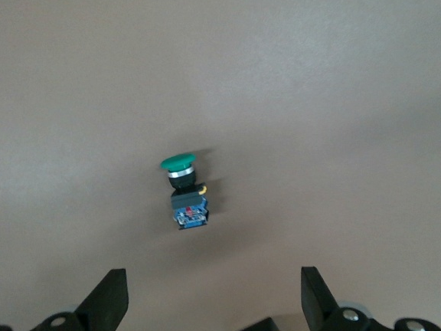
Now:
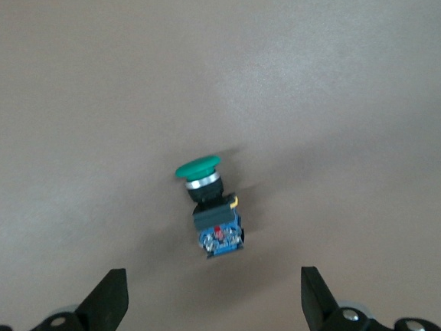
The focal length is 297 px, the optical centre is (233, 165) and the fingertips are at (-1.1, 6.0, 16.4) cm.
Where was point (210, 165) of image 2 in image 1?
[187, 162]
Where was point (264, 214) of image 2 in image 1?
[226, 200]
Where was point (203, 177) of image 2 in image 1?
[180, 170]
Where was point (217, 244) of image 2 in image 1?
[187, 220]
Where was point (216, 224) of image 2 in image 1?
[188, 205]
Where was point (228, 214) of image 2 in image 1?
[197, 198]
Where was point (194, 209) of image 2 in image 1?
[173, 193]
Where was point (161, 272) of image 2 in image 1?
[143, 237]
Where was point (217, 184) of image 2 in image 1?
[191, 176]
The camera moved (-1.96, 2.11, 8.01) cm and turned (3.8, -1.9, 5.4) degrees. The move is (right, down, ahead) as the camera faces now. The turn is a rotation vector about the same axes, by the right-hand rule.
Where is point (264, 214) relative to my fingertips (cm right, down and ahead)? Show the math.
Same point in image 1: (226, 200)
Lens distortion: small
With the camera's turn undone = (226, 200) rotated by (-3.8, 1.9, -5.4) degrees = (240, 220)
Disparity in x = 240 - 264 = -24 px
Pixels from centre = 240 - 233 = 7 px
Depth = (focal length × move right - pixels from centre × move ahead) / disparity = (297 × (-1.96) - 7 × 8.01) / (-24) = (-582.12 - 56.07) / (-24) = -638.19 / (-24) = 26.6 cm
Right of the camera = (x - centre x) × depth / focal length = (264 - 233) × 26.6 / 297 = 2.8 cm
Down from the camera = (y - centre y) × depth / focal length = (214 - 165) × 26.6 / 297 = 4.4 cm
From the fingertips = (right, down, depth) - fingertips = (2.8, 4.4, 26.6) - (-1.1, 6.0, 16.4) = (3.9, -1.6, 10.2) cm
Between the fingers? no
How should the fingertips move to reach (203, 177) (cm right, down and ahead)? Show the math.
Same point in image 1: (180, 170)
Lens distortion: small
With the camera's turn undone = (180, 170) rotated by (-3.8, 1.9, -5.4) degrees = (192, 194)
Disparity in y = 194 - 177 = 17 px
Pixels from centre = 194 - 165 = 29 px
Depth = (focal length × move down - pixels from centre × move ahead) / disparity = (297 × 2.11 - 29 × 8.01) / 17 = (626.67 - 232.29) / 17 = 394.38 / 17 = 23.2 cm
Right of the camera = (x - centre x) × depth / focal length = (203 - 233) × 23.2 / 297 = -2.3 cm
Down from the camera = (y - centre y) × depth / focal length = (177 - 165) × 23.2 / 297 = 0.9 cm
From the fingertips = (right, down, depth) - fingertips = (-2.3, 0.9, 23.2) - (-1.1, 6.0, 16.4) = (-1.2, -5.1, 6.8) cm
Between the fingers? no
